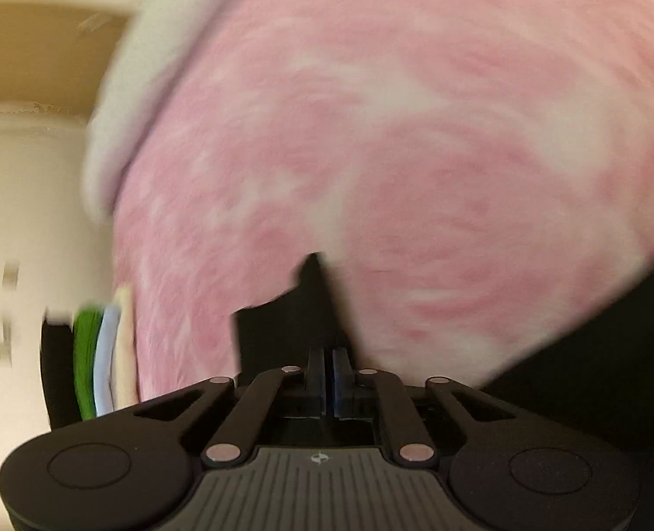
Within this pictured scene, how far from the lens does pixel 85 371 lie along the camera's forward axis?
0.395 meters

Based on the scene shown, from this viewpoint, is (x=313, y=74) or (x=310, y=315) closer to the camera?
(x=310, y=315)

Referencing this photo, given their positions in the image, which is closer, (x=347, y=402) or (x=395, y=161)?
(x=347, y=402)

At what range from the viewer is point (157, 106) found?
0.600 meters

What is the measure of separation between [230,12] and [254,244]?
1.497 feet

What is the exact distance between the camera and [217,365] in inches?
10.53

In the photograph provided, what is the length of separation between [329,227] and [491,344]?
0.117 m

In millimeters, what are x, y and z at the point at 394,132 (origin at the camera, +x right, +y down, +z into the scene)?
(38, -76, 174)

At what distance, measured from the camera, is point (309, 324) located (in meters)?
0.171

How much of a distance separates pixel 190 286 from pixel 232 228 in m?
0.090

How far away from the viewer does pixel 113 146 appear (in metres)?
0.660

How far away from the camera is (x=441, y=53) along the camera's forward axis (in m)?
0.155

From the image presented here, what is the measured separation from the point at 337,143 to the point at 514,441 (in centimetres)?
19.3

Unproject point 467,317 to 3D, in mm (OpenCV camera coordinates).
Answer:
(62, 22, 135)

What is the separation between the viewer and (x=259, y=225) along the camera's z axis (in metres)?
0.253

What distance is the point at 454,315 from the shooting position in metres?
0.140

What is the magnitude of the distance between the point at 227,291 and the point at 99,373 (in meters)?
0.331

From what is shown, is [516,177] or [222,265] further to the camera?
[222,265]

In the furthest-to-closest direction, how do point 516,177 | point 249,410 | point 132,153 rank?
1. point 132,153
2. point 516,177
3. point 249,410

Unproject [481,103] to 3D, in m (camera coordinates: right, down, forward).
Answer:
(0.077, -0.082, 0.138)

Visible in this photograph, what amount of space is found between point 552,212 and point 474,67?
8.9 centimetres

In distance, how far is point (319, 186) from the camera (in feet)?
0.691

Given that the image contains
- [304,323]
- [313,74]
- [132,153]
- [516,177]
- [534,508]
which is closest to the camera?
[534,508]
